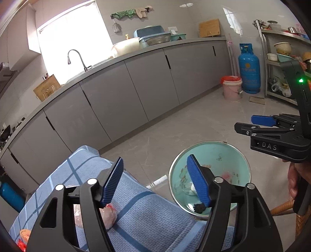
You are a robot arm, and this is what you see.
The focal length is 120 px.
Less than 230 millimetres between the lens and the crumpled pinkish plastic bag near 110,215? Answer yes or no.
yes
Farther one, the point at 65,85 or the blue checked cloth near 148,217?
the point at 65,85
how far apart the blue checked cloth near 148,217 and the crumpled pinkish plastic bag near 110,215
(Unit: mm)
54 millimetres
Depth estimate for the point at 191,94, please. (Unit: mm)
1350 millimetres
